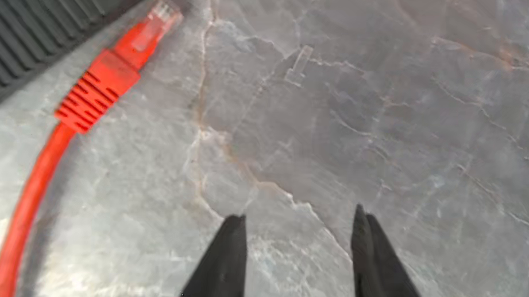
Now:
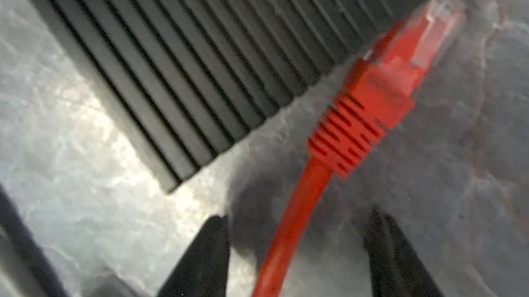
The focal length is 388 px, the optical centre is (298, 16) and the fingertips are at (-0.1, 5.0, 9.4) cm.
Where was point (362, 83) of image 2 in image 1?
[98, 63]
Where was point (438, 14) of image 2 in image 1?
[160, 14]
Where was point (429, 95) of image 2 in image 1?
[166, 74]
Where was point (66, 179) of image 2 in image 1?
out of view
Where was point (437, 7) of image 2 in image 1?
[160, 10]
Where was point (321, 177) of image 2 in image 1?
[65, 134]
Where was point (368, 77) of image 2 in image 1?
[103, 59]
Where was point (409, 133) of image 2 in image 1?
[151, 102]
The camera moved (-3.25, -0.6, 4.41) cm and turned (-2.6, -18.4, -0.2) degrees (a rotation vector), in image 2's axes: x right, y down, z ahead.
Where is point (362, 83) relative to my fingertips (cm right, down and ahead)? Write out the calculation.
Same point in image 1: (98, 63)
Lens distortion: small
With the camera's turn undone = (98, 63) rotated by (2.6, 18.4, 0.2) degrees = (238, 41)
Parallax in x = 238 − 362 = -124 px
Pixels from centre = 238 − 298 = -60 px
Depth = (focal length × move right − pixels from centre × move ahead) / parallax = (388 × (-3.25) − (-60) × 4.41) / (-124) = (-1261 − (-264.6)) / (-124) = -996.4 / (-124) = 8.0 cm
Right of the camera = (x − centre x) × depth / focal length = (362 − 298) × 8.0 / 388 = 1.3 cm
Down from the camera = (y − centre y) × depth / focal length = (83 − 16) × 8.0 / 388 = 1.4 cm
From the fingertips = (right, down, depth) − fingertips = (1.3, 1.4, 8.0) − (-0.1, 5.0, 9.4) = (1.4, -3.6, -1.4) cm
Between the fingers? no
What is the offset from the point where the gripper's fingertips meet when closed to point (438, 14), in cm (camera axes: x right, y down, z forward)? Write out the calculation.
Same point in image 1: (160, 14)
Lens distortion: small
With the camera's turn undone = (160, 14) rotated by (2.6, 18.4, 0.2) degrees = (290, -3)
Parallax in x = 290 − 438 = -148 px
Pixels from centre = 290 − 298 = -8 px
Depth = (focal length × move right − pixels from centre × move ahead) / parallax = (388 × (-3.25) − (-8) × 4.41) / (-148) = (-1261 − (-35.28)) / (-148) = -1225.72 / (-148) = 8.3 cm
Right of the camera = (x − centre x) × depth / focal length = (438 − 298) × 8.3 / 388 = 3.0 cm
Down from the camera = (y − centre y) × depth / focal length = (14 − 16) × 8.3 / 388 = 0.0 cm
From the fingertips = (right, down, depth) − fingertips = (3.0, 0.0, 8.3) − (-0.1, 5.0, 9.4) = (3.1, -5.0, -1.1) cm
Between the fingers? no
